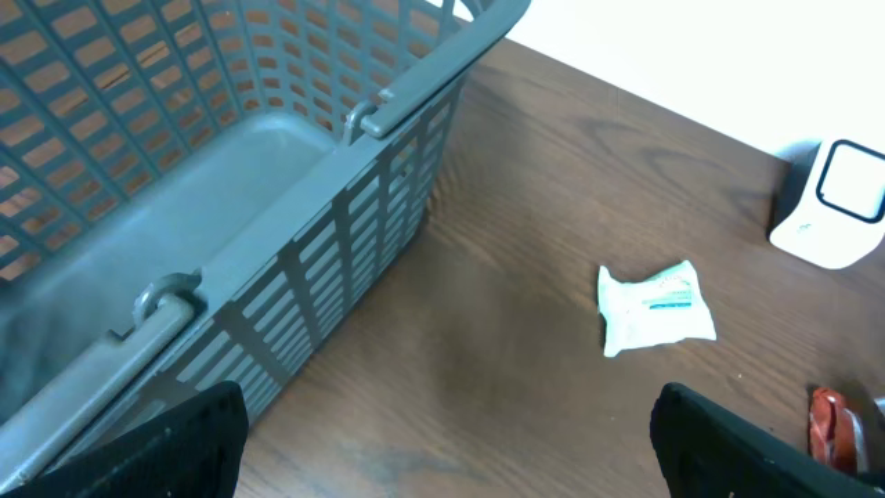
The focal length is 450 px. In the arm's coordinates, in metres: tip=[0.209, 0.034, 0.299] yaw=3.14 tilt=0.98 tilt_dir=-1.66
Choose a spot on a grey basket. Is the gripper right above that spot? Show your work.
Grey basket: at (291, 64)
Spot straight below the gripper: (394, 478)
Error right in the image ≈ -0.127 m
Error up in the image ≈ 0.358 m
Image right, in the arm's axes = (cos(yaw), sin(yaw)) = (cos(3.14), sin(3.14)) = (-1.000, 0.002)
Image up, in the arm's axes = (-sin(yaw), cos(yaw)) = (-0.002, -1.000)
Move = error right × image right + error up × image up = -0.127 × (-1.000, 0.002) + 0.358 × (-0.002, -1.000) = (0.126, -0.358) m
Goal = tip + move = (0.209, 0.034) + (0.126, -0.358) = (0.335, -0.324) m
Distance to move = √(0.126² + (-0.358)²) = 0.380 m
Lined up (within 0.02 m)? 0.380 ≥ 0.02, so no
